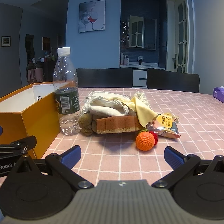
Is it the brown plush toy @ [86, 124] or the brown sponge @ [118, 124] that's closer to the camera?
The brown sponge.
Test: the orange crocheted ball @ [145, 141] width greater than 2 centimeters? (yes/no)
Yes.
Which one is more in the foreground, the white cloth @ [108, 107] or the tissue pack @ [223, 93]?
The white cloth.
